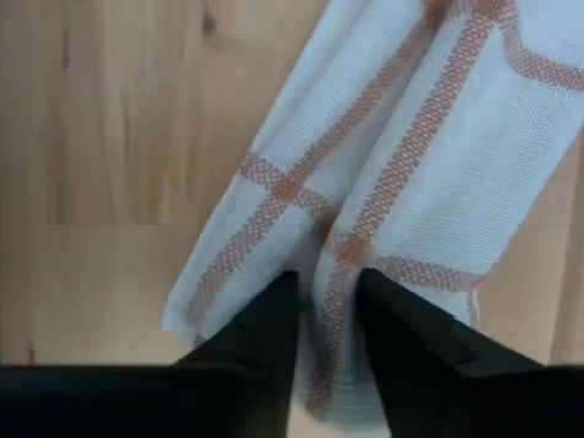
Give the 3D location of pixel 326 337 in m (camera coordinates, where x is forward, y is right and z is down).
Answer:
(0.100, 0.009, 0.030)

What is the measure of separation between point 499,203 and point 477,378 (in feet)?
0.232

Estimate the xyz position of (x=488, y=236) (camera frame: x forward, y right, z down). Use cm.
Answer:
(11.0, 5.5, 0.5)

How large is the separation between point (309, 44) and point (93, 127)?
65mm

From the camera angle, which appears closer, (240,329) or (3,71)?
(240,329)

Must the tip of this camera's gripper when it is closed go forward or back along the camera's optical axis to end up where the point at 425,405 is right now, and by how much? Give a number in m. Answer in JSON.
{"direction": "back", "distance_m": 0.042}

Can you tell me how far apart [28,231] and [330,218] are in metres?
0.085

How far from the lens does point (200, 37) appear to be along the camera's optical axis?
11.3 centimetres

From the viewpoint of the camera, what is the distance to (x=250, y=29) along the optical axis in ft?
0.379

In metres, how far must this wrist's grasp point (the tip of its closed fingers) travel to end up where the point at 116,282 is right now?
0.065

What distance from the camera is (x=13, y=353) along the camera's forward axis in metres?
0.114

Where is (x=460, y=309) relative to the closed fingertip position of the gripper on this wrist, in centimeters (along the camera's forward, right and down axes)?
(0.2, 3.6, 0.6)

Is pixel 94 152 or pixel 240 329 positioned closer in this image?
pixel 240 329

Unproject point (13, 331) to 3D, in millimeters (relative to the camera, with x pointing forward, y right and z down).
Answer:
(113, -80, 33)

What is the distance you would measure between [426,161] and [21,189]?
0.362 ft

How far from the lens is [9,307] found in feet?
0.368

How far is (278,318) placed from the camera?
7.5 cm

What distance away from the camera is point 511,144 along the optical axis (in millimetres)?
107

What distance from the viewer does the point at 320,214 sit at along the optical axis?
0.342ft

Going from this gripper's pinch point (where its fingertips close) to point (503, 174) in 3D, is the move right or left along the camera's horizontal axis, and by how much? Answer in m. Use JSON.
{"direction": "right", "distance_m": 0.047}

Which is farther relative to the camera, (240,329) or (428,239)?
(428,239)

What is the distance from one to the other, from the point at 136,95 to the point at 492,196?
0.104 metres

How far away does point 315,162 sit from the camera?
0.104 metres

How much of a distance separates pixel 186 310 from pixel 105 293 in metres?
0.029

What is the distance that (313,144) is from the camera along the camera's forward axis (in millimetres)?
104
